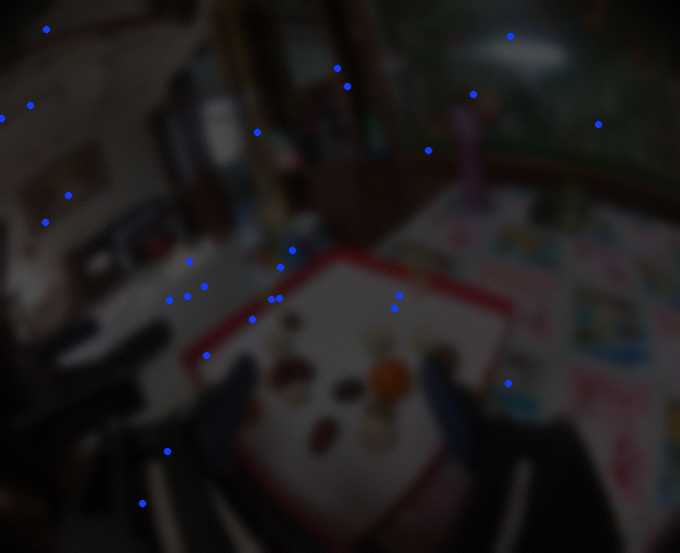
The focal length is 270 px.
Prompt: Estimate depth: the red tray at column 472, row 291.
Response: Roughly 26.2 cm.

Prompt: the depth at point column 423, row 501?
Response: Roughly 12.6 cm.

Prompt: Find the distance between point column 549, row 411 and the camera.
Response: Roughly 15.1 cm.

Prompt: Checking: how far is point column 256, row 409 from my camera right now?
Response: Roughly 20.7 cm.

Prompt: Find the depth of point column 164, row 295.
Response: Roughly 227.7 cm.

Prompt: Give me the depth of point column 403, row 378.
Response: Roughly 18.6 cm.

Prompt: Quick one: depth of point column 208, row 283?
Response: Roughly 224.7 cm.

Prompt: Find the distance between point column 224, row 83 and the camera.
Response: Roughly 174.1 cm.

